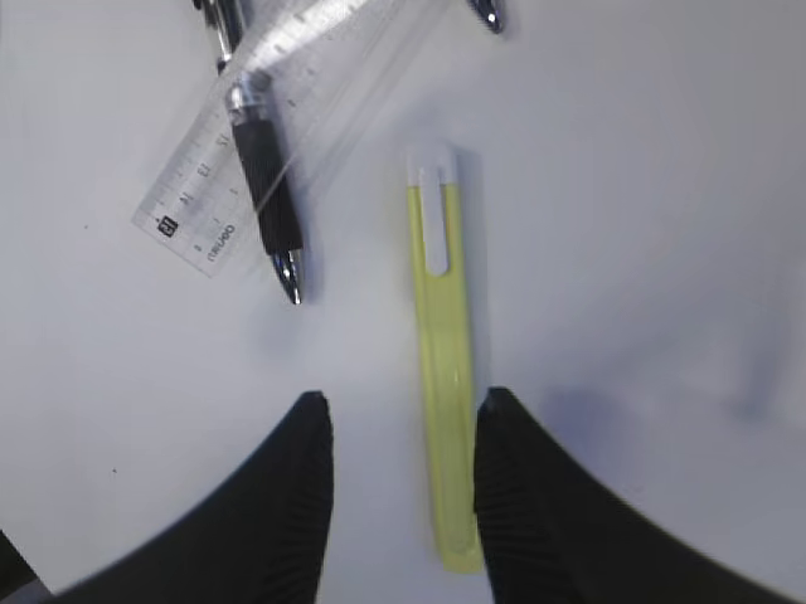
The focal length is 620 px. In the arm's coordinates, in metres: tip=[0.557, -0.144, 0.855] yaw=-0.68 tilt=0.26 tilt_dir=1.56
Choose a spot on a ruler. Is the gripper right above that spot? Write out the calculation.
Ruler: at (311, 44)
Spot straight below the gripper: (427, 322)
Gap right in the picture: about -0.035 m
Gap up in the picture: about 0.076 m
Picture right, in the arm's axes = (cos(yaw), sin(yaw)) = (cos(-0.68), sin(-0.68)) = (0.778, -0.629)
Picture up, in the arm's axes = (-sin(yaw), cos(yaw)) = (0.629, 0.778)
Move = gap right * picture right + gap up * picture up = -0.035 * (0.778, -0.629) + 0.076 * (0.629, 0.778) = (0.021, 0.081) m
New position = tip + move = (0.557, -0.144) + (0.021, 0.081) = (0.578, -0.063) m
Length of the move = sqrt(0.021^2 + 0.081^2) = 0.084 m
Lined up (within 0.02 m)? 0.084 >= 0.02, so no
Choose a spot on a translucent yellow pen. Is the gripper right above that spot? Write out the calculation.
Translucent yellow pen: at (435, 213)
Spot straight below the gripper: (427, 322)
Gap right in the picture: about 0.001 m
Gap up in the picture: about 0.030 m
Picture right, in the arm's axes = (cos(yaw), sin(yaw)) = (cos(-0.68), sin(-0.68)) = (0.778, -0.629)
Picture up, in the arm's axes = (-sin(yaw), cos(yaw)) = (0.629, 0.778)
Move = gap right * picture right + gap up * picture up = 0.001 * (0.778, -0.629) + 0.030 * (0.629, 0.778) = (0.020, 0.023) m
New position = tip + move = (0.557, -0.144) + (0.020, 0.023) = (0.577, -0.121) m
Length of the move = sqrt(0.020^2 + 0.023^2) = 0.030 m
Lined up (within 0.02 m)? 0.030 >= 0.02, so no
